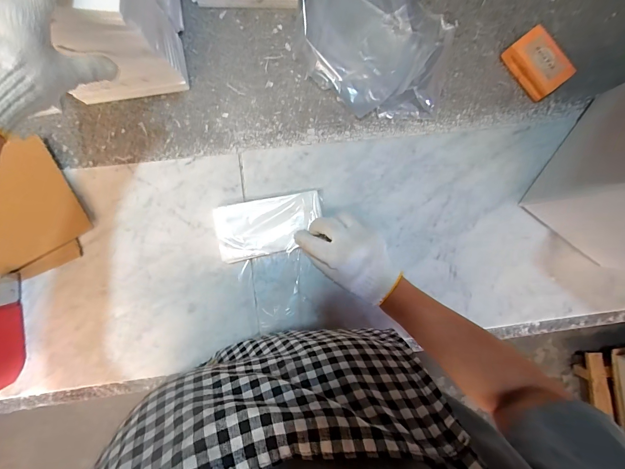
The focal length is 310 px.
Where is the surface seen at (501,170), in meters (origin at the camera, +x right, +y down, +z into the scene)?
(0.293, -0.099, 0.488)

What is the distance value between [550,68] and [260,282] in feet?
1.80

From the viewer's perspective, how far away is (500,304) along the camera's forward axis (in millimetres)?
486

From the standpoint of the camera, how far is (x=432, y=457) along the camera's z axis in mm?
171

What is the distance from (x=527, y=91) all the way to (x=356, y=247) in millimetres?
396

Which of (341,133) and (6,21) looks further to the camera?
(341,133)

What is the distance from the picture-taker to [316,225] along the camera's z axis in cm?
42.1

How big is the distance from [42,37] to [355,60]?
0.37 m

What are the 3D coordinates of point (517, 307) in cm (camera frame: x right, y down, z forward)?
(31.5, 11.2, 48.4)

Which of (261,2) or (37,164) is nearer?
(37,164)

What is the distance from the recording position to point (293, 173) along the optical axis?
467mm

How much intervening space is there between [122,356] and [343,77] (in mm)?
516

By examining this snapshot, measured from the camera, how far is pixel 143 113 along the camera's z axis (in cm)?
46.6

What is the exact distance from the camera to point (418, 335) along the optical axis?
401 millimetres

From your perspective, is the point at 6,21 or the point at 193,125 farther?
the point at 193,125

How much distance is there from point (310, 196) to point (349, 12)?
11.30 inches

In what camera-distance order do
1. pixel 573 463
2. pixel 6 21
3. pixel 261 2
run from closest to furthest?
pixel 573 463
pixel 6 21
pixel 261 2

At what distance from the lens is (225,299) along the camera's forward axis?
45.7 cm

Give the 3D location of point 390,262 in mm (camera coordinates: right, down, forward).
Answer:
(110, 39, 442)

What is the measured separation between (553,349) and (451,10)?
145.2 cm

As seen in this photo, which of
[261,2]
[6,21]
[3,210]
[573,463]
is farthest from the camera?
[261,2]

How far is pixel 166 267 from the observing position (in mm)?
449

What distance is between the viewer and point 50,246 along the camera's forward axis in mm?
434
